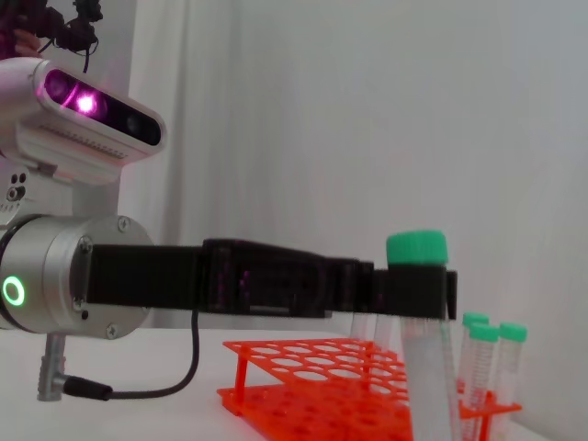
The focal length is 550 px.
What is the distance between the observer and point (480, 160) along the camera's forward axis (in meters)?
0.640

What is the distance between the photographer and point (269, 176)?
105.5 cm

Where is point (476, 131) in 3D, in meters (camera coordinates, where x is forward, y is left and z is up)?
(0.647, -0.204, 0.104)

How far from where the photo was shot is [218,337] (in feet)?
2.383

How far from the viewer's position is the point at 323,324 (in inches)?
35.19

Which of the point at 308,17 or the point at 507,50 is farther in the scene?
the point at 308,17

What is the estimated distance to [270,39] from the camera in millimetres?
1095

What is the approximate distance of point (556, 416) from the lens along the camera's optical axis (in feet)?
1.776

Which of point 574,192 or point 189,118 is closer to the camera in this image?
point 574,192

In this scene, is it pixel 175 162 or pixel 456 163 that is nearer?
pixel 456 163

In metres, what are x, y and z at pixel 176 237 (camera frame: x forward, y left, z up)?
(1.476, 0.327, -0.041)

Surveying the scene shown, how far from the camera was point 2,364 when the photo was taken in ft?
1.717

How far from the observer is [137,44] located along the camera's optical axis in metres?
1.828

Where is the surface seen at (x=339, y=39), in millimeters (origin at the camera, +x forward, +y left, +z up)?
(901, -63, 294)

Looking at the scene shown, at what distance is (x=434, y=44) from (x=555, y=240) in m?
0.306

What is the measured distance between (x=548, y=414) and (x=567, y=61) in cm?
34.9

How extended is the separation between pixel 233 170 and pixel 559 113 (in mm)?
748

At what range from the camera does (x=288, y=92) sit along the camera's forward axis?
1.022 metres

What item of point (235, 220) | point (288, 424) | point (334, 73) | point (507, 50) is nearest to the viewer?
point (288, 424)

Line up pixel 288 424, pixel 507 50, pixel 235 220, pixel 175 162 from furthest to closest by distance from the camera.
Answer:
pixel 175 162, pixel 235 220, pixel 507 50, pixel 288 424

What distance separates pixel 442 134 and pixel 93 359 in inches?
18.77

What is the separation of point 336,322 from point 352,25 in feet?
1.526

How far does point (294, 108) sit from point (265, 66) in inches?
6.23
